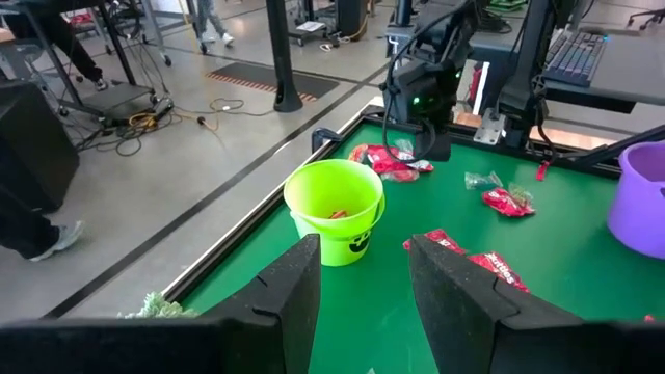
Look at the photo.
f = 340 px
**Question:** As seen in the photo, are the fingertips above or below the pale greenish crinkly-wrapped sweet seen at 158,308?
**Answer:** above

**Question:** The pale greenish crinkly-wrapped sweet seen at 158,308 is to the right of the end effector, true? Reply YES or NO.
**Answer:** NO

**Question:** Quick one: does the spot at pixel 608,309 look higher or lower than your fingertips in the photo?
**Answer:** lower

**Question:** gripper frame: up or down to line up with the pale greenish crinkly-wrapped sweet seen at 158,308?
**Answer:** down

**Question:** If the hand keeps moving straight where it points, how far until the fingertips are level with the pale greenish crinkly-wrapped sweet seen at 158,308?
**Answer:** 0.176 meters

